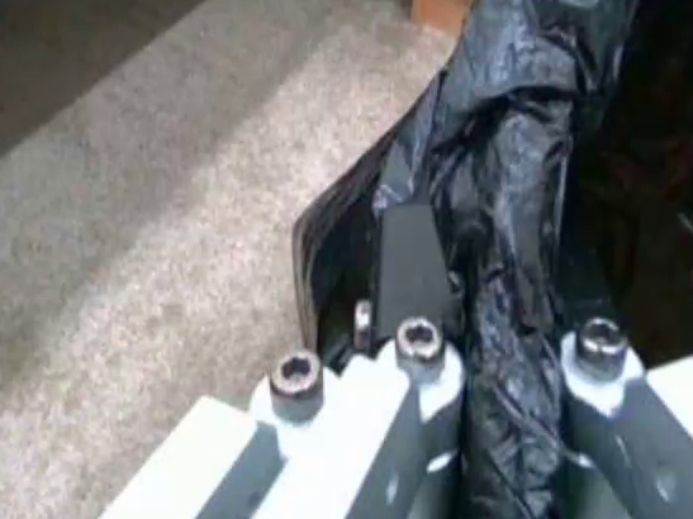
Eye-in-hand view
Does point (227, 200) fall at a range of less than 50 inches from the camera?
Yes.

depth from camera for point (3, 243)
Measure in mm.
548 millimetres.

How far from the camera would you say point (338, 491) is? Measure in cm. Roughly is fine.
7 centimetres.

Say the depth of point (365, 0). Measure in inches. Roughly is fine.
32 inches.

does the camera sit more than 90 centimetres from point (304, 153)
No.

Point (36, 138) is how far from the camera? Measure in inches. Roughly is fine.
24 inches.

